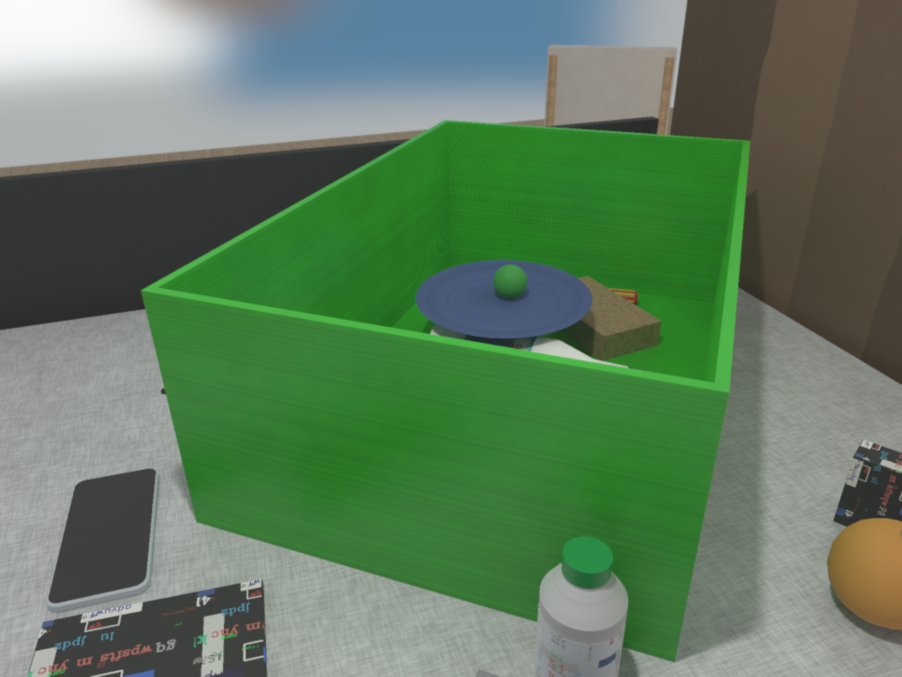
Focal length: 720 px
Guess how far the phone located at (x=106, y=540) is from the lens. Round it. 23 in
Give me the range from the camera to the box located at (x=613, y=324). Round it. 34 in
Does point (x=153, y=569) lie farther from the camera than the ball located at (x=510, y=281)? no
So how far is the ball located at (x=510, y=281) from the bottle located at (x=580, y=613)? Round it. 18 in
How far away from the viewer does point (x=628, y=526) sit? Round it. 18 in
Of the bottle located at (x=580, y=613) and point (x=723, y=191), which is a longer way from the camera? point (x=723, y=191)
